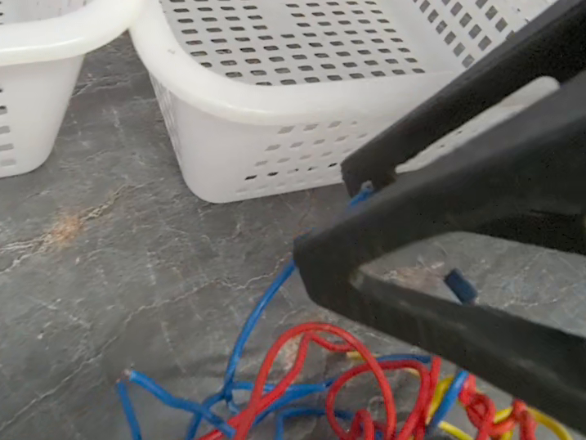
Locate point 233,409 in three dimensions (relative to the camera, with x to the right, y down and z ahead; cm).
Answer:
(-2.5, 6.7, 21.8)

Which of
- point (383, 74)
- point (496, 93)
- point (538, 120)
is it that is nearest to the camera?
point (538, 120)

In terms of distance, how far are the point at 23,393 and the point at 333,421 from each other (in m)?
0.118

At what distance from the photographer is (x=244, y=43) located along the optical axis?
0.329 meters

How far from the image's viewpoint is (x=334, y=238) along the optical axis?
0.397ft

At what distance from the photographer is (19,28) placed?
0.142m

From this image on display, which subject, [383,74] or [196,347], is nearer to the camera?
[196,347]

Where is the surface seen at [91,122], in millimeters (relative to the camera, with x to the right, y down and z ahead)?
(-105, -47, 270)

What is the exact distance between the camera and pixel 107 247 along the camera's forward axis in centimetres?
23.8

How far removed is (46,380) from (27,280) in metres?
0.041

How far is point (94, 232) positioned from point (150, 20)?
10.8cm

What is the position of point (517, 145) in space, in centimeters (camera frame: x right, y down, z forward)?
(3.4, -1.1, 9.2)

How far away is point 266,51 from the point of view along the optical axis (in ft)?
1.085

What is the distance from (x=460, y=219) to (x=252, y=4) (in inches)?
11.40

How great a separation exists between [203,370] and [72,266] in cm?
6.9

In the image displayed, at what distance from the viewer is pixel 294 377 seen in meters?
0.224

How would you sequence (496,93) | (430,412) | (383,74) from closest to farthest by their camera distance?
(496,93), (430,412), (383,74)

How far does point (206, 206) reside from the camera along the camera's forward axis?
26.6 cm

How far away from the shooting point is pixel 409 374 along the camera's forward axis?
0.253 meters

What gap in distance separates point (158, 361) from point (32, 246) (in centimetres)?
7.2

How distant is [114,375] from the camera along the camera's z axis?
0.212m

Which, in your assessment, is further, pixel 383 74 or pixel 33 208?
pixel 383 74

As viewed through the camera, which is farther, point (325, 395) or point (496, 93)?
point (325, 395)
